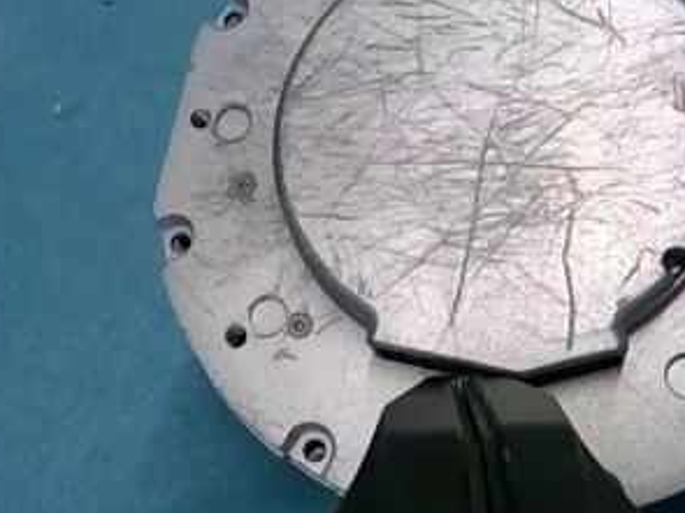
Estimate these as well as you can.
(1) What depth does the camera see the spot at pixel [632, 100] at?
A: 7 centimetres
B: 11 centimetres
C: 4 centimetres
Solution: B: 11 centimetres
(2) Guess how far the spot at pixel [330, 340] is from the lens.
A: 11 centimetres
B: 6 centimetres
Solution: A: 11 centimetres
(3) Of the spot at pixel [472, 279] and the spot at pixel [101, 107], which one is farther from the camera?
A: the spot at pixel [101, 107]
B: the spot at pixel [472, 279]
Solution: A: the spot at pixel [101, 107]
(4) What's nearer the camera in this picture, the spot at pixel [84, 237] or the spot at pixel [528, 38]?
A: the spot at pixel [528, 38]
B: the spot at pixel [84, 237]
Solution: A: the spot at pixel [528, 38]
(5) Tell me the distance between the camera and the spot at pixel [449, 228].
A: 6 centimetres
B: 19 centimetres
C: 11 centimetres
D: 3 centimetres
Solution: C: 11 centimetres
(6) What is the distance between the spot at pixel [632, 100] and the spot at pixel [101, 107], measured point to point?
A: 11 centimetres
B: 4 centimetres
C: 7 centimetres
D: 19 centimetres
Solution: A: 11 centimetres
